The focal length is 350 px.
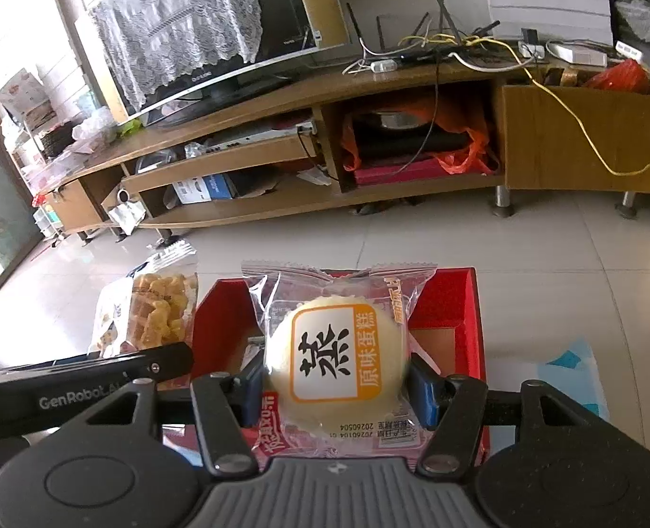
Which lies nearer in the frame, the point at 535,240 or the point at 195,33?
the point at 535,240

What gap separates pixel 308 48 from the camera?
0.805 metres

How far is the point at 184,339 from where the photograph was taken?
189 mm

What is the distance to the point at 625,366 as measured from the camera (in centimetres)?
43.5

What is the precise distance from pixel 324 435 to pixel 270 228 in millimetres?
991

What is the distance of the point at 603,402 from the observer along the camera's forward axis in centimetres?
21.7

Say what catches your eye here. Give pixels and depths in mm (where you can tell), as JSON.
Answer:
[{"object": "red box", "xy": [469, 321]}, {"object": "round white steamed cake", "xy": [333, 364], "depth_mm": 107}]

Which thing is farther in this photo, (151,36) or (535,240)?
(151,36)

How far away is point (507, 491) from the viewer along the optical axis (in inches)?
1.69

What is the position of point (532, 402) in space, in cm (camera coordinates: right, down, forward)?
(5.0, 3.3, 7.1)

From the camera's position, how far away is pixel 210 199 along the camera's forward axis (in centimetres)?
106.3

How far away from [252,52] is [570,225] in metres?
0.947

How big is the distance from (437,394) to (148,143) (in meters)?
1.068

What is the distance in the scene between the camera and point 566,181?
24.53 inches

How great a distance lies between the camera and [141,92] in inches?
38.73

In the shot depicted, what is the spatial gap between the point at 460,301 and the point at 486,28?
803mm

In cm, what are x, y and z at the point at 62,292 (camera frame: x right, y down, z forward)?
(-120.5, 11.7, 128.9)

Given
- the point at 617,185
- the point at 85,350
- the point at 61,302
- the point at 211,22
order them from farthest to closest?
the point at 61,302, the point at 85,350, the point at 211,22, the point at 617,185
